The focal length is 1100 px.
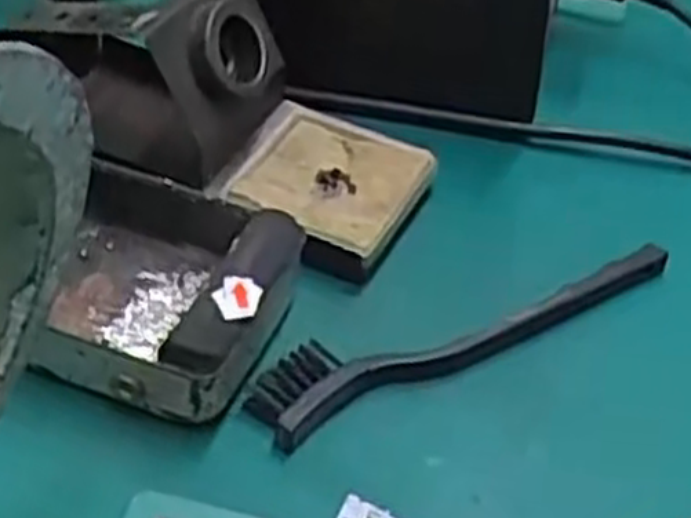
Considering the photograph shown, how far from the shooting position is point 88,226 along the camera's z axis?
1.336 ft

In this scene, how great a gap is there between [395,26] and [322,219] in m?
0.133

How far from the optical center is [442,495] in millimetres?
336

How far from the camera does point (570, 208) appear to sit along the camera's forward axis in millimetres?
479

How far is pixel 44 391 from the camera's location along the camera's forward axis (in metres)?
0.353

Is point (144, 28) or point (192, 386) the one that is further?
point (144, 28)

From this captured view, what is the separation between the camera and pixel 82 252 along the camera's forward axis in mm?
402

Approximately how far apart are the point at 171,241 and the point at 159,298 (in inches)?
1.07

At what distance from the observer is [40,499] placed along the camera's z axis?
327 mm

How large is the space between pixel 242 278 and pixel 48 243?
0.108 meters

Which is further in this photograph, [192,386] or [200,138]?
[200,138]

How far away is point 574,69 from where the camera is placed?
52.6 cm

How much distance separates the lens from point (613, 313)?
16.25 inches

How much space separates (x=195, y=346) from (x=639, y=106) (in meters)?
0.281

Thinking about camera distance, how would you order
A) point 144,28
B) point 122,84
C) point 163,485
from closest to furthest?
1. point 163,485
2. point 144,28
3. point 122,84

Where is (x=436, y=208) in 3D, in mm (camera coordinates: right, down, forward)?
(40, -22, 486)

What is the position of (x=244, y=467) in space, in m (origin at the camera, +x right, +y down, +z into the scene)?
(-0.031, 0.064, 0.335)

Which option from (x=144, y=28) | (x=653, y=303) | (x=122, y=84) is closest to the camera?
(x=144, y=28)

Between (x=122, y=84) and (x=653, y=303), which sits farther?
(x=122, y=84)

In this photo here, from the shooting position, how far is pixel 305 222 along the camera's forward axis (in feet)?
1.311

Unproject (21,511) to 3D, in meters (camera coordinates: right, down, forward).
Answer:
(-0.096, 0.075, 0.324)

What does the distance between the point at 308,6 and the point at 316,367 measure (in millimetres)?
196

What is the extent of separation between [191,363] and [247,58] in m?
0.138
